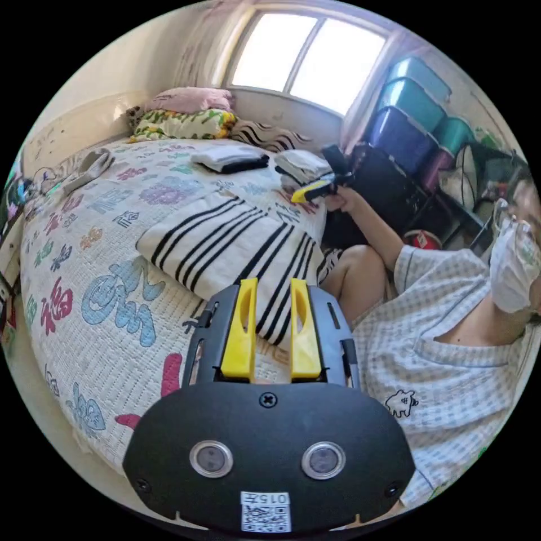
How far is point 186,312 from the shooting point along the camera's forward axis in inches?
8.82

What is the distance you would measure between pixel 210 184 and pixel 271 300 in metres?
0.449

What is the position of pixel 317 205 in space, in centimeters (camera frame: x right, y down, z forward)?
(18.9, -30.2, 62.1)

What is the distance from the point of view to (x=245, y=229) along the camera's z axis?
1.028ft

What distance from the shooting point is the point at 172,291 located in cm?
23.3

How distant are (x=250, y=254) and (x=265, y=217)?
0.141m

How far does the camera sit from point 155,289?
8.76 inches

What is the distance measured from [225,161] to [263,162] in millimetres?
246

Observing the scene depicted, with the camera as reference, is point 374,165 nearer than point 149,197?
No

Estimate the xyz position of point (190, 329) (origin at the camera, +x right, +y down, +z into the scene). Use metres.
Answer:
(-0.125, 0.080, 0.211)

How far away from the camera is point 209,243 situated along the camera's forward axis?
260mm

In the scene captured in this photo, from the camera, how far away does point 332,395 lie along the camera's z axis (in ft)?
0.149

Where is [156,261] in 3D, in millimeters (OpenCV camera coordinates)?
(-201, -26, 229)

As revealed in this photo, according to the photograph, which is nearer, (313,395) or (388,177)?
(313,395)

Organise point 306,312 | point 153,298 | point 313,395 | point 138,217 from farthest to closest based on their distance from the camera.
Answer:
1. point 138,217
2. point 153,298
3. point 306,312
4. point 313,395

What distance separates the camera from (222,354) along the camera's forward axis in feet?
0.219

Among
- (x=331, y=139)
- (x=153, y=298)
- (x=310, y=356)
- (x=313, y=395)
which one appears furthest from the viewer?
(x=331, y=139)

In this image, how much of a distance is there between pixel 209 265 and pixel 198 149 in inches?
35.91

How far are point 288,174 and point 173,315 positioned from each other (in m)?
0.614

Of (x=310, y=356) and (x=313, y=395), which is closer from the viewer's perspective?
(x=313, y=395)

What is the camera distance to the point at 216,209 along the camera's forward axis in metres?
0.327

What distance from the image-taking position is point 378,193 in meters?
0.846

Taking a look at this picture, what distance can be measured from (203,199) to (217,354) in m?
0.376
